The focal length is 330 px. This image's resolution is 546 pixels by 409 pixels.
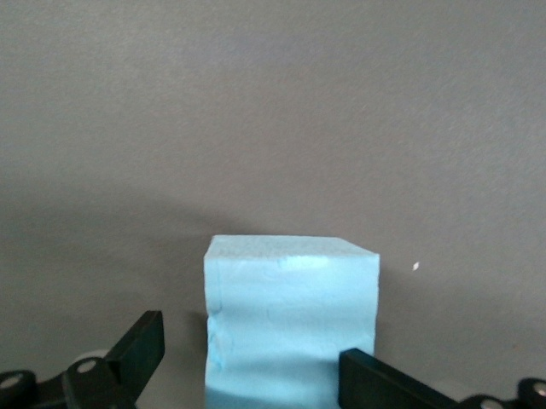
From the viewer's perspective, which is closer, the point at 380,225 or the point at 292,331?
the point at 292,331

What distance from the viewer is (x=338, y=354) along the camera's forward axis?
12.3 cm

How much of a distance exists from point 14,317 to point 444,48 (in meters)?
0.26

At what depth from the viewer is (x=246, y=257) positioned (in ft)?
0.38

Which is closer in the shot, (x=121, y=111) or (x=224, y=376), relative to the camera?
(x=224, y=376)

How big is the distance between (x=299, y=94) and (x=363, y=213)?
0.07m

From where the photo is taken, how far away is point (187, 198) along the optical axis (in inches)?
6.51

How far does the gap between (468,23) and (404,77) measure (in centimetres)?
3.8

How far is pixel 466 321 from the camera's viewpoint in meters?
0.17

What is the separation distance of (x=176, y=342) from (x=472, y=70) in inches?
7.85

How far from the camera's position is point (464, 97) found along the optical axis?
0.16m

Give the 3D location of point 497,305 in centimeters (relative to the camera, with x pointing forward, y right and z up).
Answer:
(16.3, 11.1, -5.0)

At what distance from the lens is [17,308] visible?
17.4cm

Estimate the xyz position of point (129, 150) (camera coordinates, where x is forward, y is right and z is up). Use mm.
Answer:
(164, -73, 28)

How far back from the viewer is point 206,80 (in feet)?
0.53

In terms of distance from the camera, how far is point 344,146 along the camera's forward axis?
0.16m

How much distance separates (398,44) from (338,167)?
0.06 metres

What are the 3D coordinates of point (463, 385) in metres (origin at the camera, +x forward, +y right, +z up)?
(0.101, 0.058, -0.055)

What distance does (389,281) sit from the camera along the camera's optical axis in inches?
6.49

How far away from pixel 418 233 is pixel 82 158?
0.566 ft
